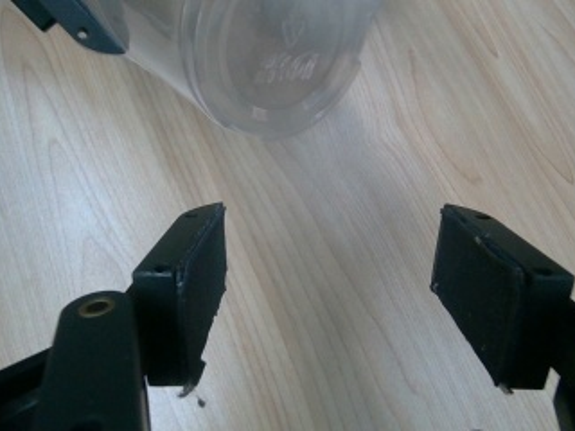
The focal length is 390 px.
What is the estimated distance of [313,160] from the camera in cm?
23.3

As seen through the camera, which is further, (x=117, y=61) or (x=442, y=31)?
(x=442, y=31)

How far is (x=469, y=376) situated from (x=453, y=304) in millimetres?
156

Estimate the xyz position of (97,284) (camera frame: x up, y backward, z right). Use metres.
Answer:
(-0.036, -0.204, -0.099)

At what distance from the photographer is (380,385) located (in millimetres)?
211

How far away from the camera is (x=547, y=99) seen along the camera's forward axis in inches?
10.34

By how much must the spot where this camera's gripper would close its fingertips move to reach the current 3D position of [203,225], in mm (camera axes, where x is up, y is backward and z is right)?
(4, 24, -29)

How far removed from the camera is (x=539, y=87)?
0.264 meters

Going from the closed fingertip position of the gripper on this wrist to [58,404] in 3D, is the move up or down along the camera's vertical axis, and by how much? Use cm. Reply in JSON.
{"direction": "down", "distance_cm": 1.7}

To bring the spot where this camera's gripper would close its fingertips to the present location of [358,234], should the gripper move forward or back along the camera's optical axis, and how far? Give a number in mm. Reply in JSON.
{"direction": "forward", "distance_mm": 114}

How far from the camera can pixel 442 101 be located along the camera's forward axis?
9.93 inches

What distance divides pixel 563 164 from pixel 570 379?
24.1 centimetres

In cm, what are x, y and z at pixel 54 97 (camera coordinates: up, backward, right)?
(6.7, -22.2, -13.2)

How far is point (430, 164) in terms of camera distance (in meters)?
0.242

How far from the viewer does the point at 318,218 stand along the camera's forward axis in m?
0.226

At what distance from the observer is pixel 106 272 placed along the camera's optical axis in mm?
206

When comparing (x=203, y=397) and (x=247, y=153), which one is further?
(x=247, y=153)

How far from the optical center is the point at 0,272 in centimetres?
20.0

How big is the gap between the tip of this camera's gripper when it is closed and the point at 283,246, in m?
0.109

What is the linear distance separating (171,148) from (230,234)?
60 mm

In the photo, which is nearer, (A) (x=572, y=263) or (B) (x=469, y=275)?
(B) (x=469, y=275)

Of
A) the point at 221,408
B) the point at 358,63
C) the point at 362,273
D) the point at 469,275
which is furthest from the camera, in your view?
the point at 358,63

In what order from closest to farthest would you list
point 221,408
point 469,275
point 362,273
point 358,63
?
point 469,275, point 221,408, point 362,273, point 358,63

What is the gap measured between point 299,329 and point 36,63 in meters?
0.212

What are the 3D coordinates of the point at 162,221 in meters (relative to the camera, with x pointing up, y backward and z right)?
(-0.003, -0.215, -0.068)

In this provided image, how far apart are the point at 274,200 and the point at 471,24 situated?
18.9 centimetres

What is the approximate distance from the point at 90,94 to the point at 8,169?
60mm
